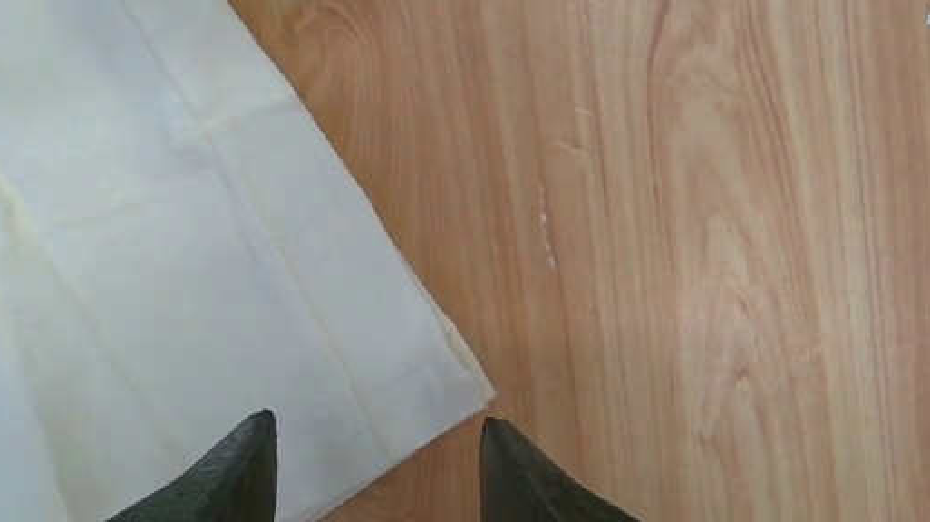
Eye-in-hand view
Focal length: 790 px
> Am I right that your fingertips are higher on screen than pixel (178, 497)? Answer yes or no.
Yes.
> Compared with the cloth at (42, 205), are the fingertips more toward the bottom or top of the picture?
The fingertips are closer to the bottom edge than the cloth at (42, 205).
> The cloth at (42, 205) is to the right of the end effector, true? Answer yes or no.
no
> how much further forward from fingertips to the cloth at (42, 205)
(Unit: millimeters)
The cloth at (42, 205) is 74mm ahead.
